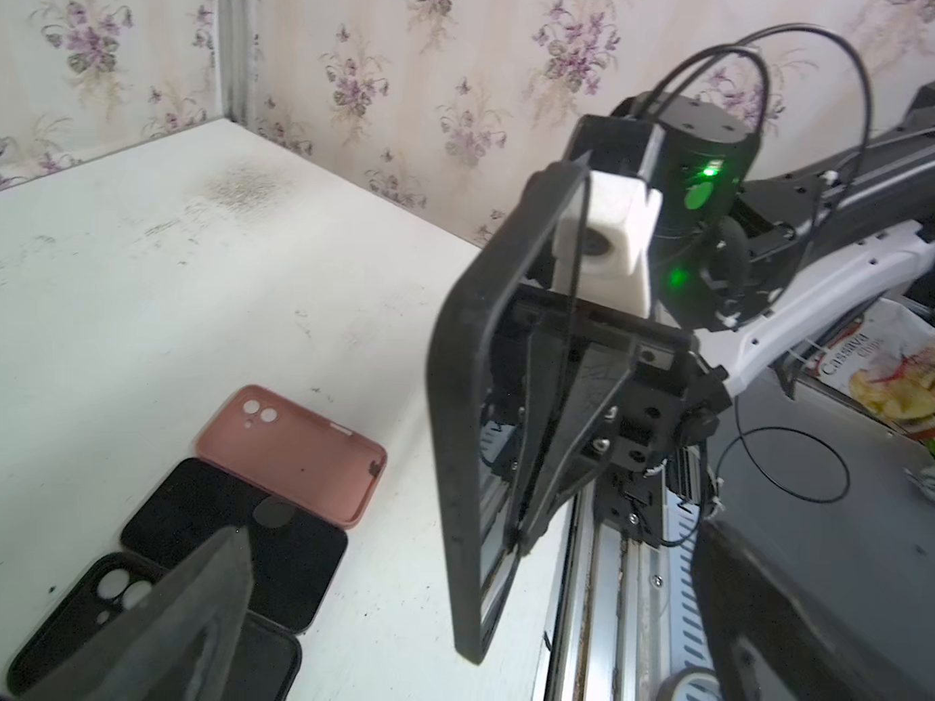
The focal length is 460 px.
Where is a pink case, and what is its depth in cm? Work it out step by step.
Position in the image: (292, 451)
Edge pixels: (215, 415), (374, 492)
Span in pixels = √((374 - 215)² + (492 - 415)²) = 177 px
Actual span ≈ 15.5 cm
Depth = focal length × actual span / span in pixels = 460 × 15.5 / 177 = 40.3 cm
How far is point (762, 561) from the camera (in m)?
0.079
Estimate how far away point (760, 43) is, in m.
0.577
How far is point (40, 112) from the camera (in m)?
0.568
